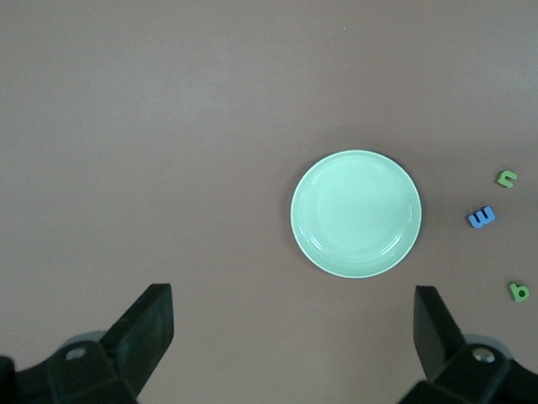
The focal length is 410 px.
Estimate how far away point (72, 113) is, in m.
0.65
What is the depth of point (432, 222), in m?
0.65
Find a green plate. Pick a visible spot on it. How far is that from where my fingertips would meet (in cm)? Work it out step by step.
Where the fingertips would meet: at (293, 309), depth ≈ 16.4 cm
Green plate: at (356, 205), depth ≈ 64.9 cm
Forward = object depth - fingertip depth = 64.9 - 16.4 = 48.5 cm
Right of the fingertips ≈ 6.9 cm
Down from the fingertips ≈ 1.8 cm
Distance = √(forward² + right² + down²) = √(48.5² + 6.9² + 1.8²) = 49.0 cm
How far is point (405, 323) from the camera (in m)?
0.67
